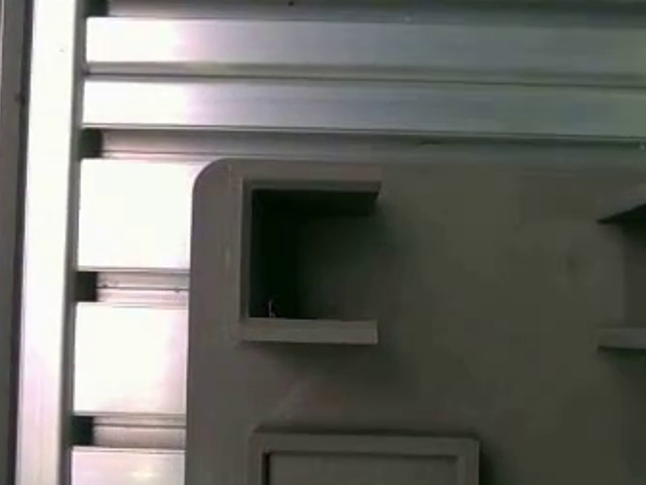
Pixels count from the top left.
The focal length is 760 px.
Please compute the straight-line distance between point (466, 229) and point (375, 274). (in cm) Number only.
2.7
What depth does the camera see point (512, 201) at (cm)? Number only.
20.6
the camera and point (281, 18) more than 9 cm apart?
Yes
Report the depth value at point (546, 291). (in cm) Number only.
20.4
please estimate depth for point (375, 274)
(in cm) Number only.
20.4
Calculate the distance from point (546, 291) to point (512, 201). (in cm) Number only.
2.6
